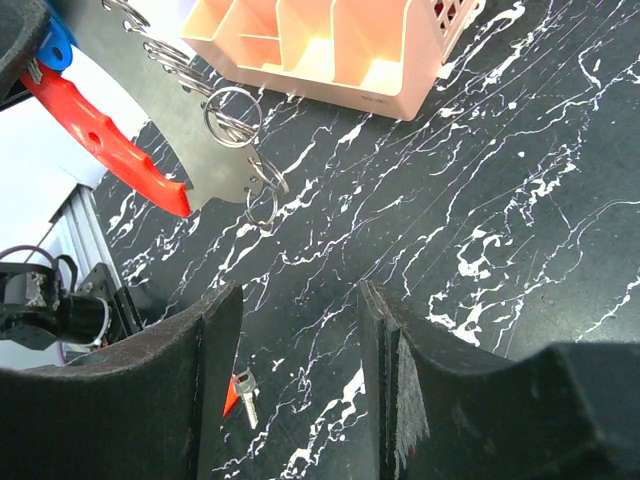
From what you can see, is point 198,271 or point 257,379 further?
point 198,271

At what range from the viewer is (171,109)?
0.19m

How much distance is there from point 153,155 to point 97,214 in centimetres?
14.6

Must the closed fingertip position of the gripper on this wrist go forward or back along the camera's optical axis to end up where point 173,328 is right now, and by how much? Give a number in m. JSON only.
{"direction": "back", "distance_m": 0.056}

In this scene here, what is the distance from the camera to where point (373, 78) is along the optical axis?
42.3cm

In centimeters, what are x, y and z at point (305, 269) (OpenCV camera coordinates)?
(-1.5, 2.6, 39.3)

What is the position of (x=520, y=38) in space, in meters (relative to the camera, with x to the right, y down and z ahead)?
(0.180, -0.185, 0.351)

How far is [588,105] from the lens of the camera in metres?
0.30

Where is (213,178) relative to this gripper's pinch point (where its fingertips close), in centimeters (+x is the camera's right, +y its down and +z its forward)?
(-4.8, -5.1, 5.7)

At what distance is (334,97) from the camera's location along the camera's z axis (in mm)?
427

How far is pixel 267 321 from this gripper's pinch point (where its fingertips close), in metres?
0.26

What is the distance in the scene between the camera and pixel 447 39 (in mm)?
376

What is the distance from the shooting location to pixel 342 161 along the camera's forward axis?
41.2cm

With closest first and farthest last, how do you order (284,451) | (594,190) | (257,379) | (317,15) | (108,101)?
(594,190)
(284,451)
(257,379)
(317,15)
(108,101)

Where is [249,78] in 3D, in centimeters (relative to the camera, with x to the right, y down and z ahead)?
(-9.4, -21.7, 51.4)

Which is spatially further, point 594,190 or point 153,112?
point 594,190

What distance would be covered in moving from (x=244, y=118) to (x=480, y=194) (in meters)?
0.33

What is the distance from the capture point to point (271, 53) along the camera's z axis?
18.98 inches

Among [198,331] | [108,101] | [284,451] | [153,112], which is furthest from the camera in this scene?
[108,101]

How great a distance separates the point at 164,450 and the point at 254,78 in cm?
50.5

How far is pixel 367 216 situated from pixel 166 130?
8.64 inches

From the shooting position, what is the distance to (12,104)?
0.20m

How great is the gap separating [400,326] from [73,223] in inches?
29.34

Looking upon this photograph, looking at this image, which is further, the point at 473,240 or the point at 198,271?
the point at 198,271

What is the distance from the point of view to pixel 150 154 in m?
0.62

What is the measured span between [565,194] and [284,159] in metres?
0.29

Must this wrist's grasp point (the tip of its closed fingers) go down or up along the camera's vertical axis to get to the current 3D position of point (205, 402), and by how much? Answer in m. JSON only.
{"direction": "down", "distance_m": 0.022}
